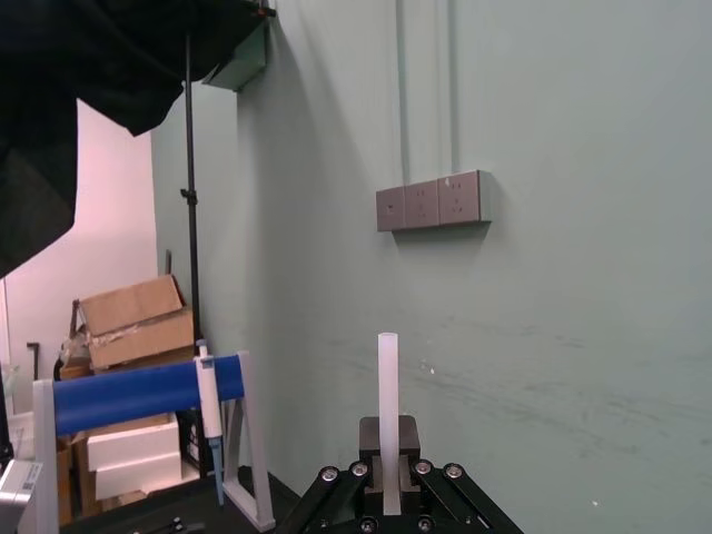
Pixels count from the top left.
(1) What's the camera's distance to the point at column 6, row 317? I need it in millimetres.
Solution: 2121 mm.
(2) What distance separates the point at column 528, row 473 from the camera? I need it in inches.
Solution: 28.5 in.
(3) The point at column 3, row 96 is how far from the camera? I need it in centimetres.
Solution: 115.6 cm.
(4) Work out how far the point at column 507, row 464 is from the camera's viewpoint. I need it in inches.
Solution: 29.7 in.
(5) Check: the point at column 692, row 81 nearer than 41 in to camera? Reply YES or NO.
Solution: YES.
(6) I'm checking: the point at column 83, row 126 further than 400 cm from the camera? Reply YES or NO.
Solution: NO.
